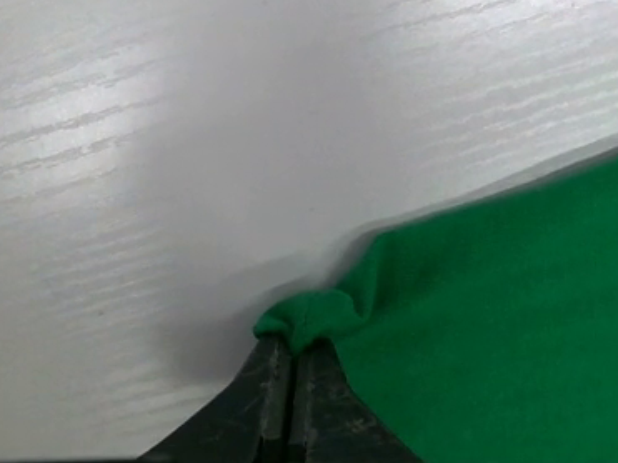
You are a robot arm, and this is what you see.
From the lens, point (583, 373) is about 16 centimeters away.
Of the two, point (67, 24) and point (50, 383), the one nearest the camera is point (67, 24).
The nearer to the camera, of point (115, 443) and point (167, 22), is point (167, 22).
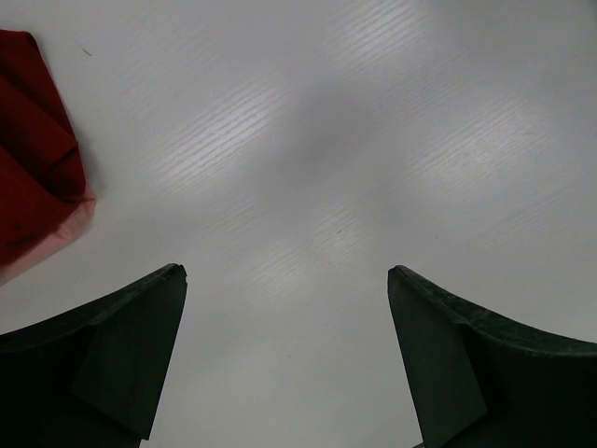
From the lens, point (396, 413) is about 35 centimeters away.
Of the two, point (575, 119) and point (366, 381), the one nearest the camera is point (575, 119).
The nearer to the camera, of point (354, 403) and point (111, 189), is point (111, 189).
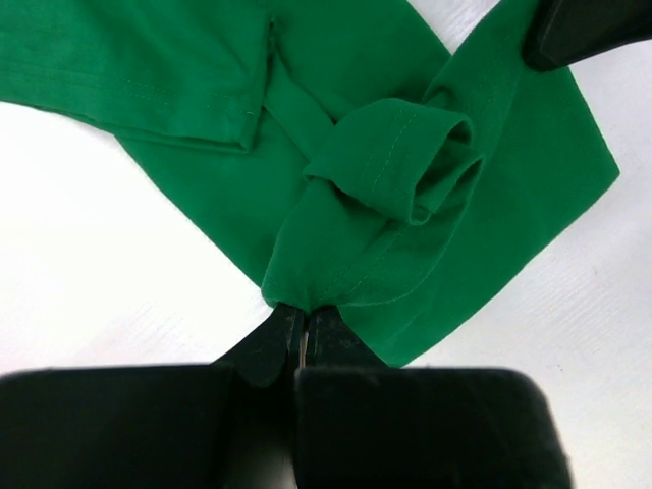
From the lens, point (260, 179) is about 22 centimeters away.
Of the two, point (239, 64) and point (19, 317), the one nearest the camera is point (239, 64).
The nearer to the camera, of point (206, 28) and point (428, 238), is point (428, 238).
